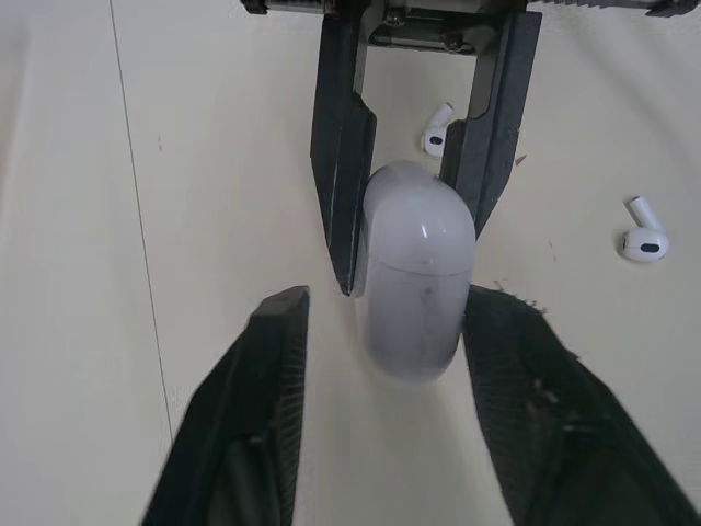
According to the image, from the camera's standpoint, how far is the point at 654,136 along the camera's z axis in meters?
0.20

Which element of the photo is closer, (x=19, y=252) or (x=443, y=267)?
(x=443, y=267)

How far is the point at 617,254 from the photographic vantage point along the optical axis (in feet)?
0.64

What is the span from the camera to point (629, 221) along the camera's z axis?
0.652 feet

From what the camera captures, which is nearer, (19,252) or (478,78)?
(478,78)

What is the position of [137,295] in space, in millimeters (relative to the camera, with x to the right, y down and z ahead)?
(-130, 19, 261)

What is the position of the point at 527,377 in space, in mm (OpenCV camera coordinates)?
(27, 17, 65)

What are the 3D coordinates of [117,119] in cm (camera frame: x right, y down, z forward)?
(-16.8, -10.3, 30.9)

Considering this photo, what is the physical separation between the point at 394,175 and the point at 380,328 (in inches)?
1.29

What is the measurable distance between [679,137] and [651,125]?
1.3 centimetres

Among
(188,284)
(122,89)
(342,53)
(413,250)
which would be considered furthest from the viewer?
(122,89)

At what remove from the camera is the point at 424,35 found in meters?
0.12

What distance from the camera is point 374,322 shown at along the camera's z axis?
87 millimetres

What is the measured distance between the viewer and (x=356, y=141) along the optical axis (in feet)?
0.34

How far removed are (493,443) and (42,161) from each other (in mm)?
372

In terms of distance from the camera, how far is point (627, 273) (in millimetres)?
193

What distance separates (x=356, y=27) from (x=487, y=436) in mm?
91

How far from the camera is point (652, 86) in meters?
0.21

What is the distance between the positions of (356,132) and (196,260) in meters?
0.18

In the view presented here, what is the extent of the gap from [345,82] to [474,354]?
0.222ft

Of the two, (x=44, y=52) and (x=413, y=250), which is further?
(x=44, y=52)

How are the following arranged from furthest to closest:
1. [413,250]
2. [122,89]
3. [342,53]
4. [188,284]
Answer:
[122,89], [188,284], [342,53], [413,250]

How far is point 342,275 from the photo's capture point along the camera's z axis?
0.11 meters
